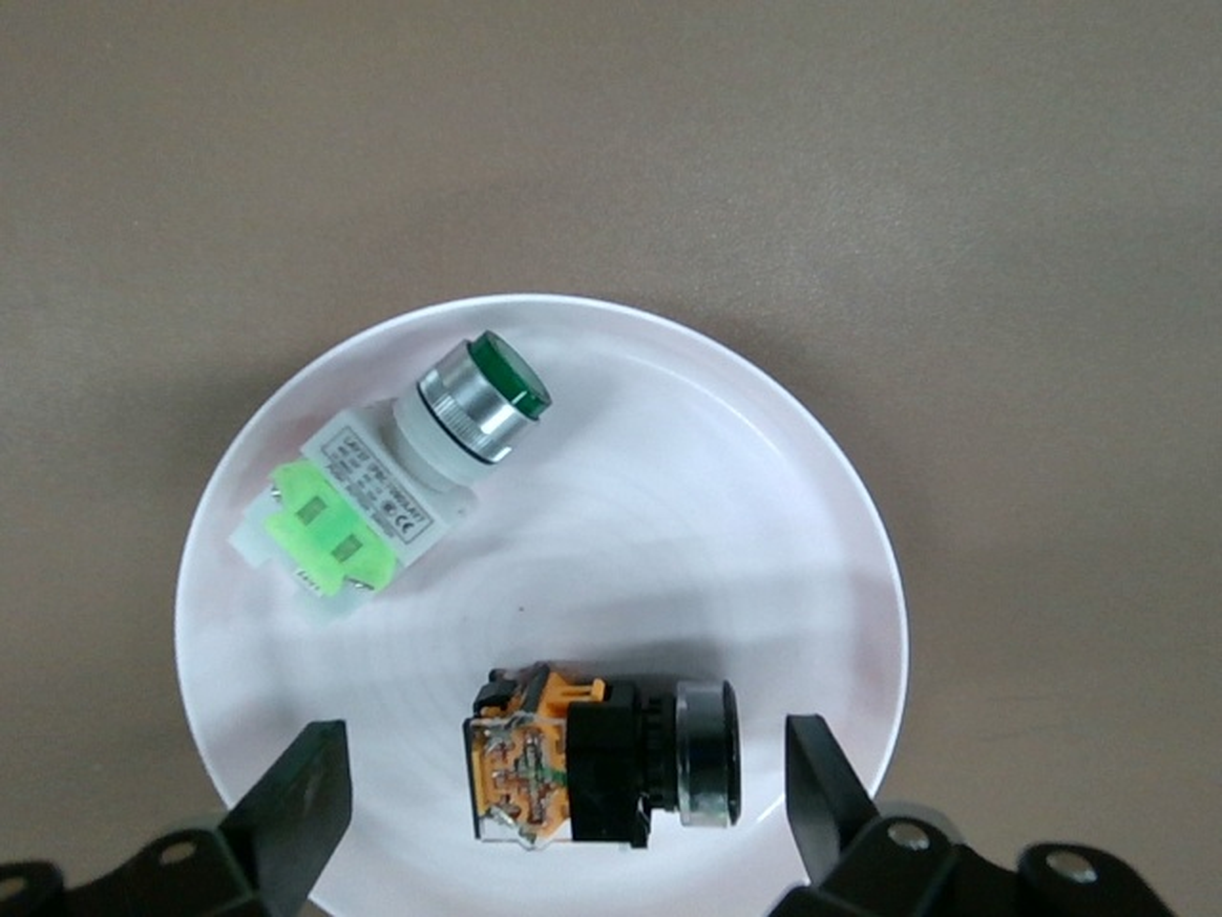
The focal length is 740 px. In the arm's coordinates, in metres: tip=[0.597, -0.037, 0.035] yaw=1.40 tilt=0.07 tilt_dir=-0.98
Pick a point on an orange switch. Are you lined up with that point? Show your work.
Orange switch: at (596, 751)
Spot straight below the gripper: (577, 673)
Gap right in the image ≈ 0.006 m
Gap up in the image ≈ -0.012 m
Image right, in the arm's axes = (cos(yaw), sin(yaw)) = (cos(1.40), sin(1.40)) = (0.170, 0.985)
Image up, in the arm's axes = (-sin(yaw), cos(yaw)) = (-0.985, 0.170)
Move = gap right * image right + gap up * image up = 0.006 * (0.170, 0.985) + (-0.012) * (-0.985, 0.170) = (0.013, 0.004) m
Target = tip + move = (0.597, -0.037) + (0.013, 0.004) = (0.610, -0.033) m
Length of the move = sqrt(0.013^2 + 0.004^2) = 0.014 m
Lined up (within 0.02 m)? 0.014 < 0.02, so yes
